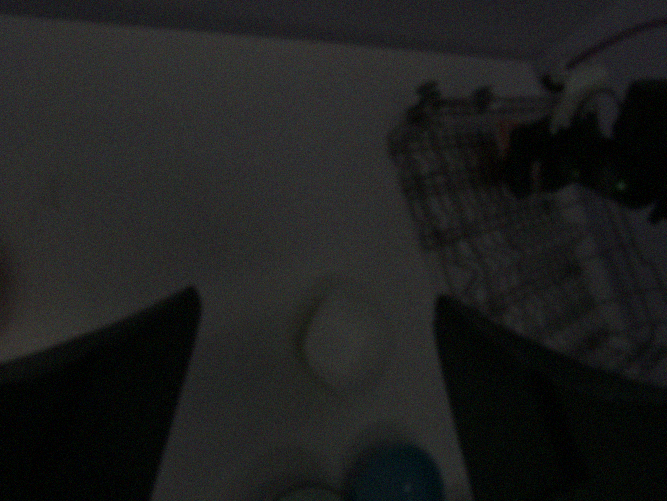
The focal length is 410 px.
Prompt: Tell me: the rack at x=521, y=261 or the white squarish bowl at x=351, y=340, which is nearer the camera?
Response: The white squarish bowl.

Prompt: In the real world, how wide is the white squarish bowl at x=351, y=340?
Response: ~96 mm.

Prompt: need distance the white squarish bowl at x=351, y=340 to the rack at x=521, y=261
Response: ~350 mm.

